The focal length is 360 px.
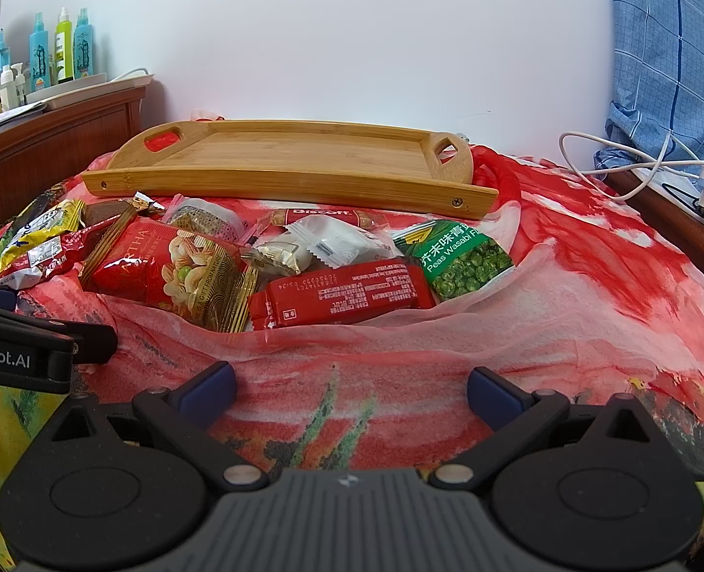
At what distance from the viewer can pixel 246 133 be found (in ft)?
1.507

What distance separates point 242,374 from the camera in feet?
0.477

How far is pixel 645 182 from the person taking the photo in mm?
394

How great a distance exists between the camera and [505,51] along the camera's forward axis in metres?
0.523

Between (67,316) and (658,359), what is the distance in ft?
1.120

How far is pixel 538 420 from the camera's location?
72 mm

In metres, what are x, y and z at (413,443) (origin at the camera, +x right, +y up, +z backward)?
(0.023, -0.059, -0.127)

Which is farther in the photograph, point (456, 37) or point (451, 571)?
point (456, 37)

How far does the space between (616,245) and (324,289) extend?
266 mm

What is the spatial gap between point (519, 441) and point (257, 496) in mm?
52

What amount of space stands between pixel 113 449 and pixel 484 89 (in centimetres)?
71.5

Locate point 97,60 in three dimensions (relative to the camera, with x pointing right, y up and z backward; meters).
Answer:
(-0.602, 0.530, -0.571)

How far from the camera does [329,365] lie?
149 millimetres

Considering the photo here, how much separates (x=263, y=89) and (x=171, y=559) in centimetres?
73.4

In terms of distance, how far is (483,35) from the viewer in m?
0.512

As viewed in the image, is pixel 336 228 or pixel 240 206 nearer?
pixel 336 228

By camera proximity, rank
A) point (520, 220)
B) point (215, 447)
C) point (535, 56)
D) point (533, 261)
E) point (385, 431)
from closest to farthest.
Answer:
point (215, 447) → point (385, 431) → point (533, 261) → point (520, 220) → point (535, 56)

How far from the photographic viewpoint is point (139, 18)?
52.2cm

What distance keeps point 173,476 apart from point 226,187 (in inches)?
9.98

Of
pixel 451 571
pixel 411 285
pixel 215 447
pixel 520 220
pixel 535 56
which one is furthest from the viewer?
pixel 535 56

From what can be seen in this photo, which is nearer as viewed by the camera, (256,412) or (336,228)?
(256,412)

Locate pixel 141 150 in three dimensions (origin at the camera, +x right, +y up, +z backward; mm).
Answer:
(-230, 148, -329)

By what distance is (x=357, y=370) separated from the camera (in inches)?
5.81
